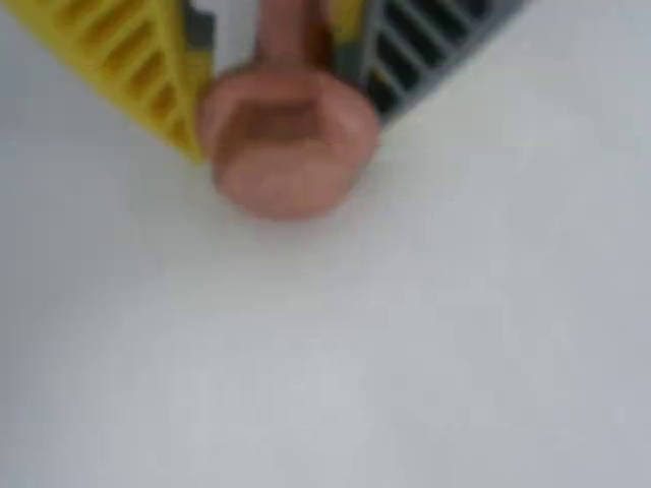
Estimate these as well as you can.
Operator: Guess how far point (44,318) is from the lens.
Robot: Around 13.8 cm.
Operator: Estimate the camera's range to point (87,287).
Robot: Around 13.8 cm.
Operator: Point (424,211) and point (36,303): distance?
Robot: Around 12.3 cm.
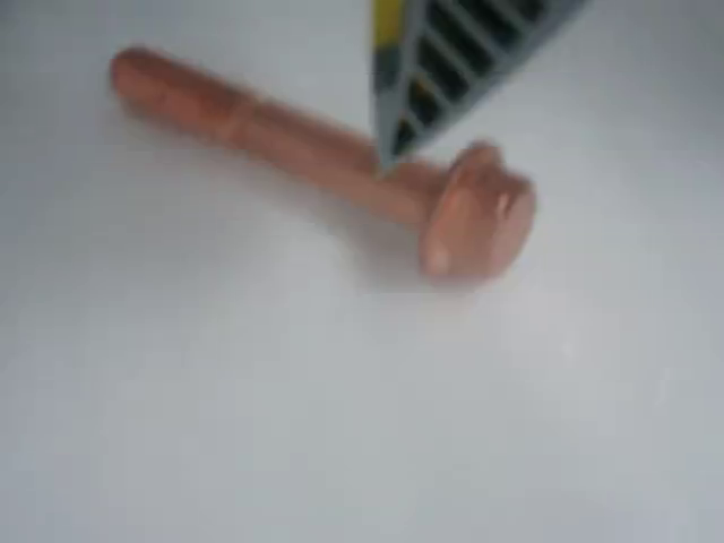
Operator: Guess how far point (460,285) is from the lens.
Robot: Around 18.2 cm.
